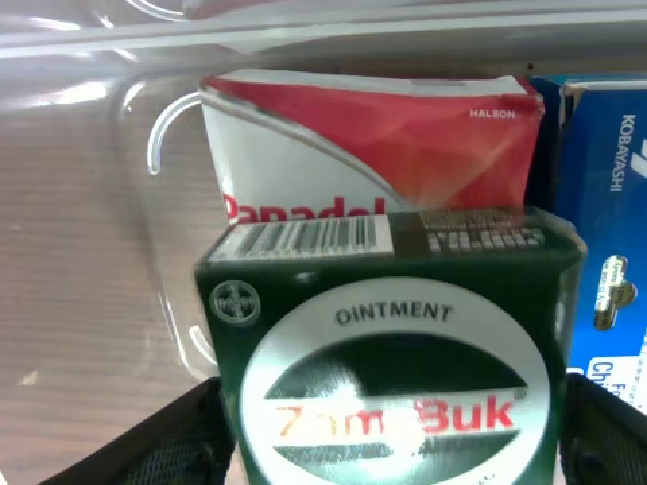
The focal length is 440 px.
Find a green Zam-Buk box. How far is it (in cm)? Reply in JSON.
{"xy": [390, 315], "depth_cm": 7.4}
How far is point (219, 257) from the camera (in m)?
0.074
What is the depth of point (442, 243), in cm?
7.7
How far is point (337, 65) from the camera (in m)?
0.119
